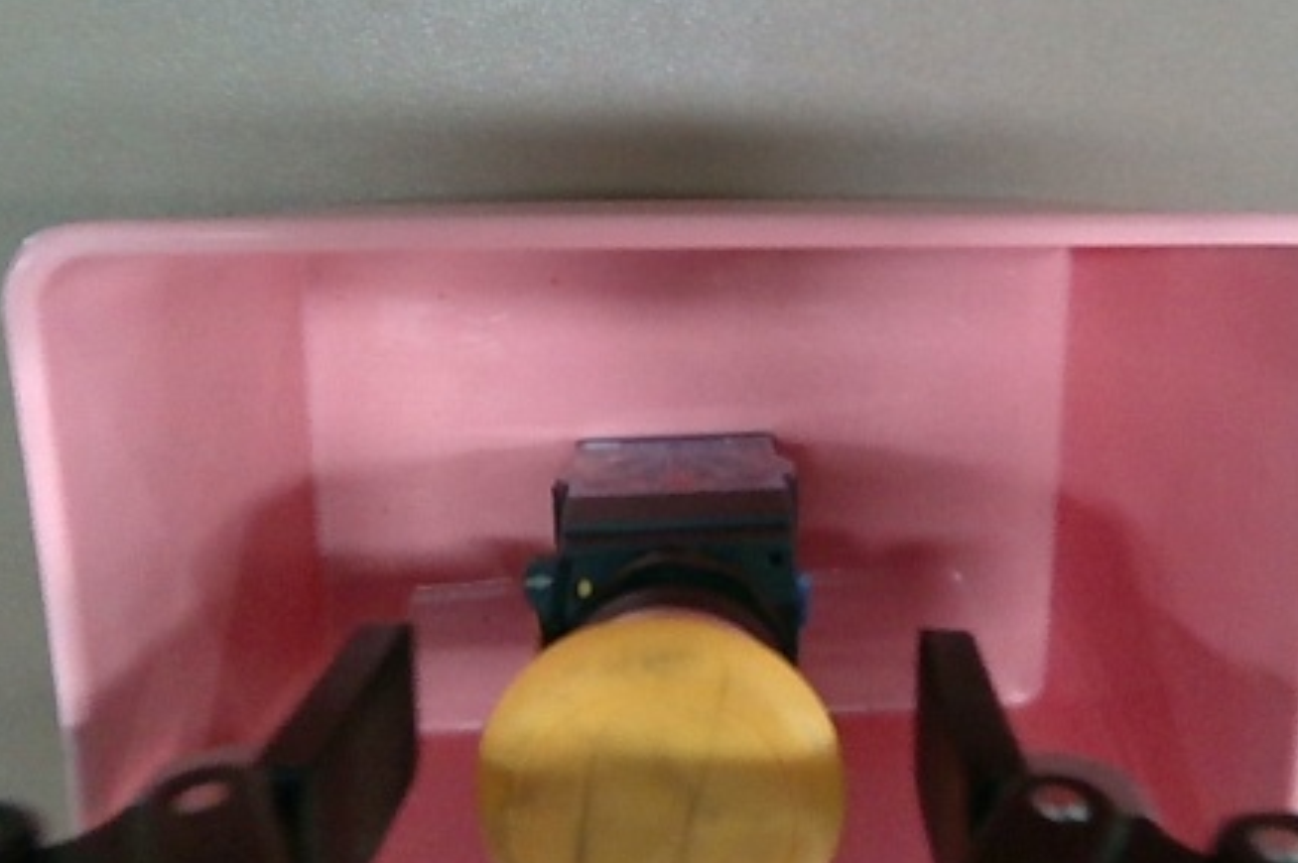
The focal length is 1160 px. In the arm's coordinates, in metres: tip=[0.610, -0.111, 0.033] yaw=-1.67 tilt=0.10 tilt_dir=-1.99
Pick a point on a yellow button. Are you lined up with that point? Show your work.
Yellow button: at (659, 807)
Where the gripper would land: (672, 682)
Error right in the image ≈ -0.002 m
Error up in the image ≈ 0.012 m (measured parallel to the ground, though from here the point appears below the landing spot)
Image right, in the arm's axes = (cos(yaw), sin(yaw)) = (cos(-1.67), sin(-1.67)) = (-0.099, -0.995)
Image up, in the arm's axes = (-sin(yaw), cos(yaw)) = (0.995, -0.099)
Move = error right × image right + error up × image up = -0.002 × (-0.099, -0.995) + 0.012 × (0.995, -0.099) = (0.012, 0.001) m
Goal = tip + move = (0.610, -0.111) + (0.012, 0.001) = (0.622, -0.110) m
Length of the move = √(0.012² + 0.001²) = 0.012 m
Lined up (within 0.02 m)? 0.012 < 0.02, so yes
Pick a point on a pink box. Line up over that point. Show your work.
Pink box: at (683, 239)
Where the gripper would land: (672, 682)
Error right in the image ≈ 0.002 m
Error up in the image ≈ 0.068 m
Image right, in the arm's axes = (cos(yaw), sin(yaw)) = (cos(-1.67), sin(-1.67)) = (-0.099, -0.995)
Image up, in the arm's axes = (-sin(yaw), cos(yaw)) = (0.995, -0.099)
Move = error right × image right + error up × image up = 0.002 × (-0.099, -0.995) + 0.068 × (0.995, -0.099) = (0.067, -0.009) m
Goal = tip + move = (0.610, -0.111) + (0.067, -0.009) = (0.677, -0.120) m
Length of the move = √(0.067² + (-0.009)²) = 0.068 m
Already lined up (within 0.02 m)? 0.068 ≥ 0.02, so no
